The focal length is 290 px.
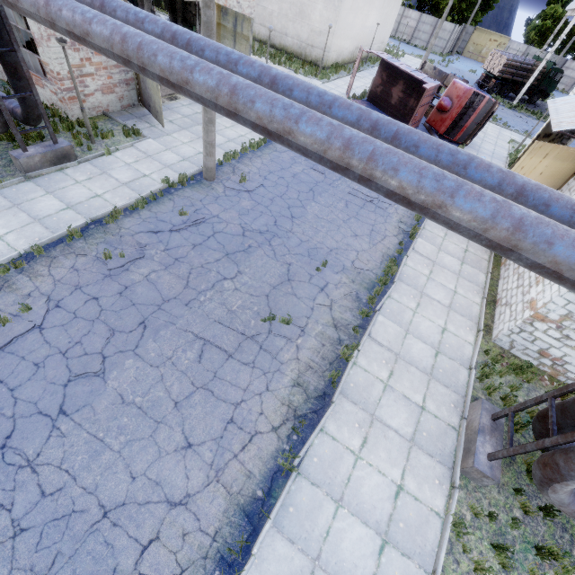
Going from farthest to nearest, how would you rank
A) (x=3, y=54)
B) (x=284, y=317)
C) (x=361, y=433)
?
(x=3, y=54)
(x=284, y=317)
(x=361, y=433)

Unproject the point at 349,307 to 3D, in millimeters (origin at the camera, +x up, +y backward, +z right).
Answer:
(-630, -8961, 1918)

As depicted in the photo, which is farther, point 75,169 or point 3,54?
point 75,169

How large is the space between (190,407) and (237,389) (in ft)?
3.56

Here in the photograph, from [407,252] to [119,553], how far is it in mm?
11426

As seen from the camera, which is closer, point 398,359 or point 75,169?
point 398,359

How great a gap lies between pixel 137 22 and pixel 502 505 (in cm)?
1233

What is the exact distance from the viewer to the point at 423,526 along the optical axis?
576cm

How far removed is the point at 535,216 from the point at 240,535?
6.60 m

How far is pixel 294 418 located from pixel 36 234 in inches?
351

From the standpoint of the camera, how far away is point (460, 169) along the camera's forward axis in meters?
4.06

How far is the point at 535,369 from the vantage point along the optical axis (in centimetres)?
888

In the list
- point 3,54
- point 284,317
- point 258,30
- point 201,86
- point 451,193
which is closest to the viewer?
point 451,193

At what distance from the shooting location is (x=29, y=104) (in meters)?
9.42

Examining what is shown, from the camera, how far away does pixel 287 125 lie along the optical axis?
3.93m

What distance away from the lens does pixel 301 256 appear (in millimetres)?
9992

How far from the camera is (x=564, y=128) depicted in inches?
396

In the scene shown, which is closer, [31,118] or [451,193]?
[451,193]

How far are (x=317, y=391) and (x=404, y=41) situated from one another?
60.3 m

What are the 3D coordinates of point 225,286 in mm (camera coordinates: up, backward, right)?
(40, -8531, -1853)

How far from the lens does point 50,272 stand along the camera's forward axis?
7.66 m

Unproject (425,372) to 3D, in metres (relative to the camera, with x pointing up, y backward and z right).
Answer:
(-2.37, -8.03, 3.85)

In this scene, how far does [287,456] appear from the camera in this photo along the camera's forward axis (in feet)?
19.7
